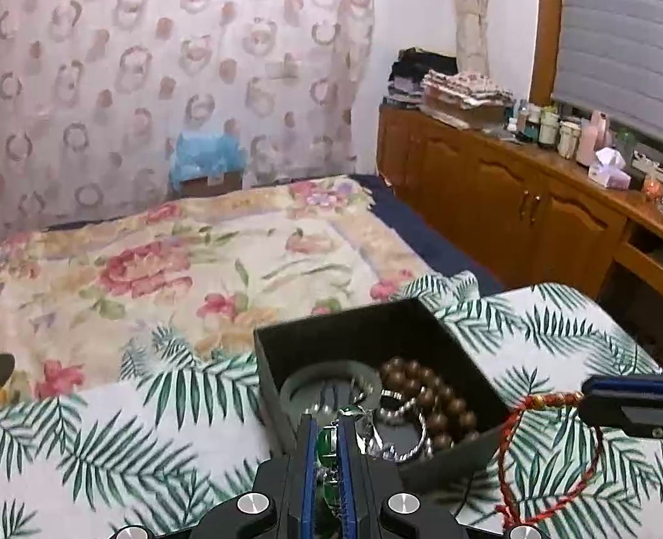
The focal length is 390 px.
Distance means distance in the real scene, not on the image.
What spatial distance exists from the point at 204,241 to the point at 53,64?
1313 mm

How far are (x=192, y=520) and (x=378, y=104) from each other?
2263mm

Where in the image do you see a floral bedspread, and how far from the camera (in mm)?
(176, 273), 942 mm

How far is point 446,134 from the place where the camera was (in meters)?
1.70

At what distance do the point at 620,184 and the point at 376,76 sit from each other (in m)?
1.43

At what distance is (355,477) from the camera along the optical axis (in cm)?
8.4

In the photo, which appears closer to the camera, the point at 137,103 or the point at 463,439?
the point at 463,439

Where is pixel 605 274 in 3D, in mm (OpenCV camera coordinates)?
(901, -18, 1069)

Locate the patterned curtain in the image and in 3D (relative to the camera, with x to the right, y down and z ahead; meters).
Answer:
[150,56], at (-0.832, -1.043, 1.518)

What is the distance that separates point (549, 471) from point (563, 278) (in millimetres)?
1225

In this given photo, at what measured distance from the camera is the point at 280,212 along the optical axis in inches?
49.53

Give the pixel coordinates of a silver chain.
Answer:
(327,449)

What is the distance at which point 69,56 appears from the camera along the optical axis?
1320mm

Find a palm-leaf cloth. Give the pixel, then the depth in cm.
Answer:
(74, 457), 21.1 cm

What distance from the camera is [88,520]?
0.569ft

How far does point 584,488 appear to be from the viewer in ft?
0.68

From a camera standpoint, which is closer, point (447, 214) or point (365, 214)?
point (365, 214)

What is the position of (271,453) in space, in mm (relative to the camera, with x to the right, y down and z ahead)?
(-39, 119, 233)

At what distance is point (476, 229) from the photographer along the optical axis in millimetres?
1633

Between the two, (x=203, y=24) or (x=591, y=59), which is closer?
(x=591, y=59)

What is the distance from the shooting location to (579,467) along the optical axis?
0.732 feet

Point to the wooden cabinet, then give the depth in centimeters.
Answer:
(507,202), 144.1 centimeters
